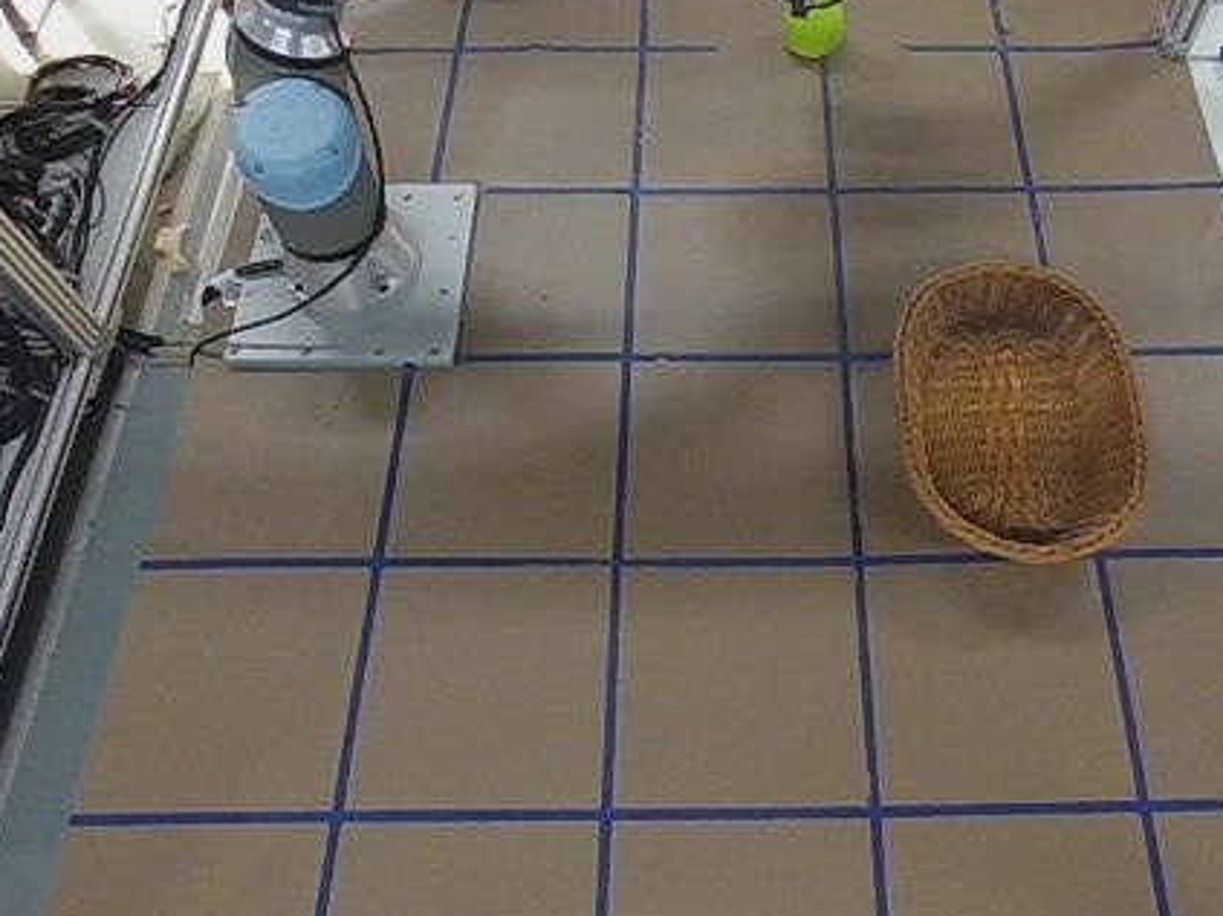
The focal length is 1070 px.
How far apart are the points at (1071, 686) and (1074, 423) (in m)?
0.28
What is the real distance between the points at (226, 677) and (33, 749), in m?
1.07
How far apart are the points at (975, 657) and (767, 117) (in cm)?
72.4
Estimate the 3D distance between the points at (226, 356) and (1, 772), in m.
1.08
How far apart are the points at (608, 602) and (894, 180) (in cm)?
62.7
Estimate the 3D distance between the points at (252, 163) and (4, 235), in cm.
102.3
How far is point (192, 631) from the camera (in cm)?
103.0
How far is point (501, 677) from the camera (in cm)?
100.7
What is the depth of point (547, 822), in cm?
94.3
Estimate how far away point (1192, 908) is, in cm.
90.3
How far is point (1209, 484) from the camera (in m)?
1.10
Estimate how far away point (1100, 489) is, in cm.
105.7
